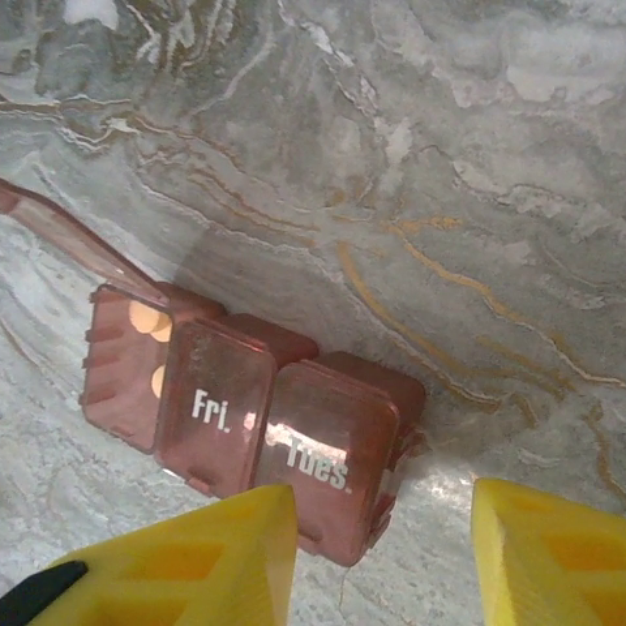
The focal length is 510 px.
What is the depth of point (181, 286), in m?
0.142
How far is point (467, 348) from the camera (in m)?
0.114
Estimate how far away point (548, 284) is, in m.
0.106
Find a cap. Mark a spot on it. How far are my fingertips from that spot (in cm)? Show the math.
Where the fingertips would meet: pixel (384, 506), depth ≈ 9.3 cm
Cap: pixel (224, 364), depth ≈ 11.5 cm
Ahead = object depth - fingertip depth = 11.5 - 9.3 = 2.2 cm
Right of the fingertips ≈ -3.6 cm
Down from the fingertips ≈ -2.4 cm
Total distance = √(ahead² + right² + down²) = √(2.2² + (-3.6)² + (-2.4)²) = 4.9 cm
